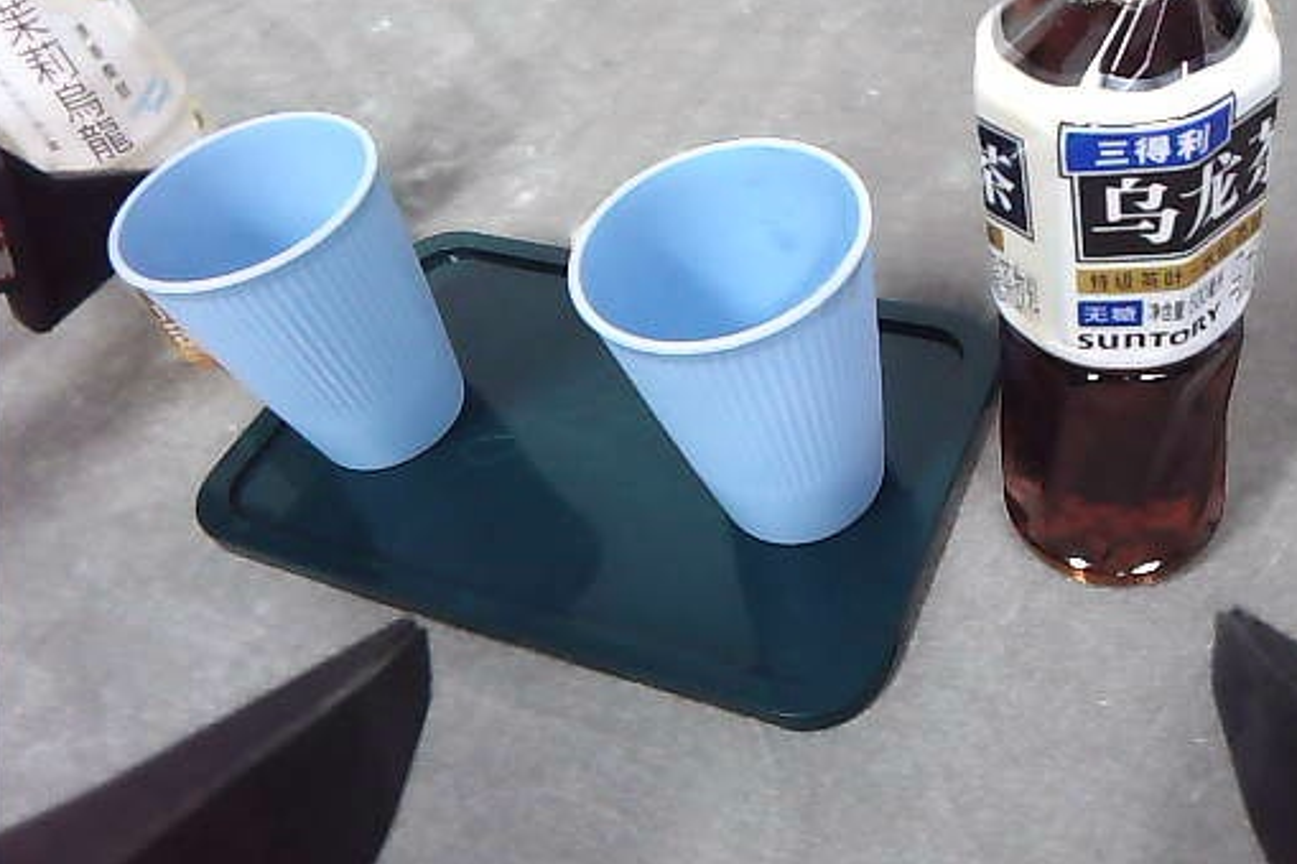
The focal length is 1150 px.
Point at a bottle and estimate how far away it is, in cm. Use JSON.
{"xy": [1132, 67], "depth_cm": 21.3}
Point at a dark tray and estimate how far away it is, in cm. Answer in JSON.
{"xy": [554, 531], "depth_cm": 38.1}
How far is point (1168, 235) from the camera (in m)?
0.231
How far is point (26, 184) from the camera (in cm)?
38.1
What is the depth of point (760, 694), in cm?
32.7
